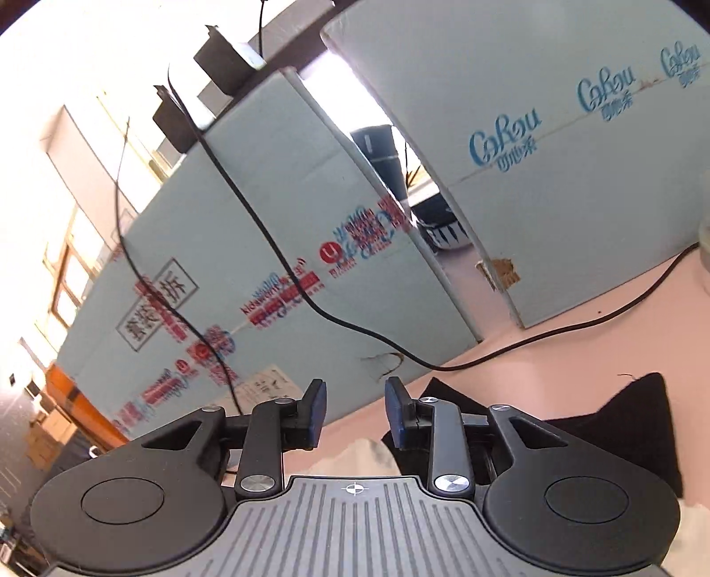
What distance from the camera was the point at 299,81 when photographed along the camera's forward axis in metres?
0.203

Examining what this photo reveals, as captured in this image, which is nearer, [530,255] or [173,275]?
[530,255]

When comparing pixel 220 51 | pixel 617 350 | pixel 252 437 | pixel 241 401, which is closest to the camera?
pixel 252 437

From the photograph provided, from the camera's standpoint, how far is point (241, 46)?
0.757ft

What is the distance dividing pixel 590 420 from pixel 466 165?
172 mm

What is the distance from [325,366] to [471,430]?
0.230m

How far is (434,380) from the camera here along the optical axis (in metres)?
0.277

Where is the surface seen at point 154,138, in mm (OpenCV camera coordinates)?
(-1585, -1312, 2010)

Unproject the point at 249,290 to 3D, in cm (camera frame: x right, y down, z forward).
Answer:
(-9.1, -1.2, 27.4)

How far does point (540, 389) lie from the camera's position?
0.661 ft

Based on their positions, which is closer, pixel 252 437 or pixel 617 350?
pixel 252 437

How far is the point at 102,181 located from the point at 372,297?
228.2 cm

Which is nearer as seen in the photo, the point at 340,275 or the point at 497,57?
the point at 497,57

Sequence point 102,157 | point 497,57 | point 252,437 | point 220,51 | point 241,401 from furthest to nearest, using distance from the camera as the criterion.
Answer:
point 102,157 > point 241,401 > point 220,51 > point 497,57 > point 252,437

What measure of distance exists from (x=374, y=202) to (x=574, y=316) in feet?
0.600

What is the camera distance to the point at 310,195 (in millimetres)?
235

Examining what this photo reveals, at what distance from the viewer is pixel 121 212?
169.2 cm

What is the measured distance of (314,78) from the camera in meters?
0.197

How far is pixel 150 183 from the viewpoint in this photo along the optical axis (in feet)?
6.099

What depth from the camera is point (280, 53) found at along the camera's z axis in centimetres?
20.4

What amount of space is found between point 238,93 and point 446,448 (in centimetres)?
29.8

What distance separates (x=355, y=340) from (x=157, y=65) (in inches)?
118.50

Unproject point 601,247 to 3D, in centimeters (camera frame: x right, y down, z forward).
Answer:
(18.6, -4.4, 19.7)
